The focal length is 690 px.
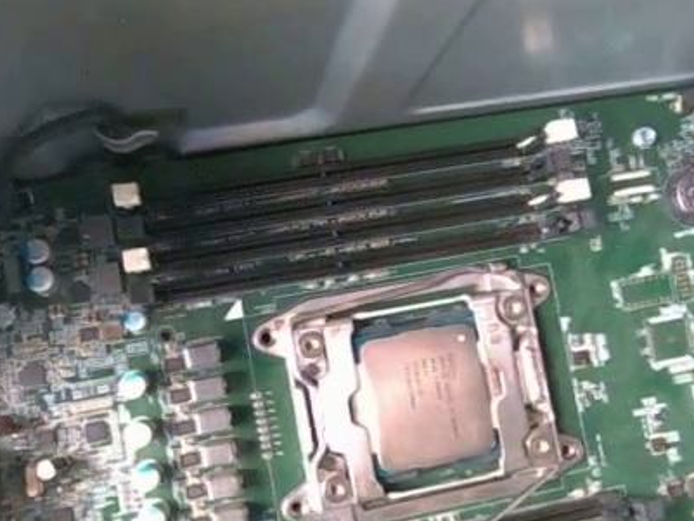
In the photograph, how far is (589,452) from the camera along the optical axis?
0.237 metres

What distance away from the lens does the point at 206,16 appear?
14.9cm

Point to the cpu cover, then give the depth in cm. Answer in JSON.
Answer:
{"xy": [315, 378], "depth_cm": 21.9}

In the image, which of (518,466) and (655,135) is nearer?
(518,466)

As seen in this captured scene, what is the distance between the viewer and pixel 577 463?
0.236m

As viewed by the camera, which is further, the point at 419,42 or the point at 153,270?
the point at 153,270

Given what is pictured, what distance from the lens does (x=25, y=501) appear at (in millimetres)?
203

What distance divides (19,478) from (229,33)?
14.9cm

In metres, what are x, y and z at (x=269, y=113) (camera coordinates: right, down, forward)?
(-0.025, -0.046, 0.217)

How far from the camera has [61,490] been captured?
20.6 cm

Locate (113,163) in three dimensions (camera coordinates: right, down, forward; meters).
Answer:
(-0.076, -0.031, 0.218)

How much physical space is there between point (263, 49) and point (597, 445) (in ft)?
0.561

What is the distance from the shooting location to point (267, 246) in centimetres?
22.4

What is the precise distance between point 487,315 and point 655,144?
0.305 ft

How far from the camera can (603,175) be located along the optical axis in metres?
0.252

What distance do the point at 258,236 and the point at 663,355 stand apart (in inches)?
5.81

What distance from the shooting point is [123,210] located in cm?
20.5

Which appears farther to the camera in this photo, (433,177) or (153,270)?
(433,177)
